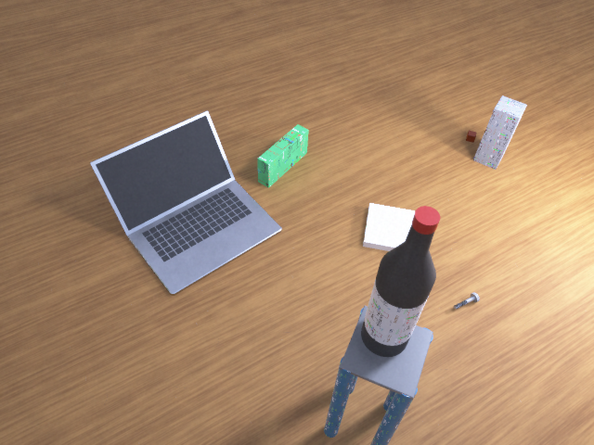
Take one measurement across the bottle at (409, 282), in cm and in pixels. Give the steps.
True span ≈ 7.2 cm
Edges: (378, 272), (430, 289)
Span in pixels = √((430 − 378)² + (289 − 272)²) = 55 px
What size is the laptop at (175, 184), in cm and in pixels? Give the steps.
True span ≈ 37.6 cm
Edges: (147, 137), (224, 265)
Span in pixels = √((224 − 147)² + (265 − 137)²) = 149 px
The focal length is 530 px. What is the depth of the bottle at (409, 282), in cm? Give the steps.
Depth = focal length × true span / span in pixels = 530 × 7.2 / 55 = 69.4 cm
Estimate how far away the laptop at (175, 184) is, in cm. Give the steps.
Depth = focal length × true span / span in pixels = 530 × 37.6 / 149 = 133.7 cm
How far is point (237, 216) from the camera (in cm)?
139.7
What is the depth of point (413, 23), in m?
2.061
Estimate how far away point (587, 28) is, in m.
2.091
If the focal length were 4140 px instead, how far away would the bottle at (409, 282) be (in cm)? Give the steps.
Depth = focal length × true span / span in pixels = 4140 × 7.2 / 55 = 542.0 cm
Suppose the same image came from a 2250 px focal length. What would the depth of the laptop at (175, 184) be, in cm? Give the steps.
Depth = focal length × true span / span in pixels = 2250 × 37.6 / 149 = 567.8 cm
